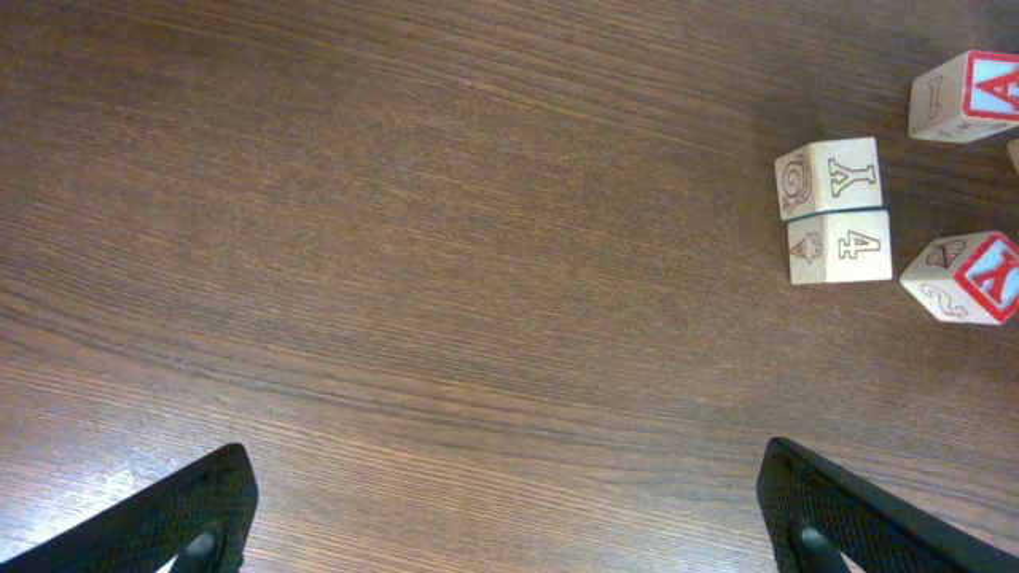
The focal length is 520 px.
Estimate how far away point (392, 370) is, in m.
0.249
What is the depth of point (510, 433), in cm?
24.9
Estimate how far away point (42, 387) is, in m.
0.246
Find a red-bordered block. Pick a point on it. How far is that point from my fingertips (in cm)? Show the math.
Where the fingertips would meet: at (505, 470), depth: about 9.5 cm
Red-bordered block: at (992, 69), depth: about 22.4 cm
Ahead = object depth - fingertip depth = 22.4 - 9.5 = 12.9 cm
Right of the fingertips: about 21.2 cm
Down from the fingertips: about -12.9 cm
Total distance = sqrt(ahead^2 + right^2 + down^2) = sqrt(12.9^2 + 21.2^2 + (-12.9)^2) = 28.0 cm
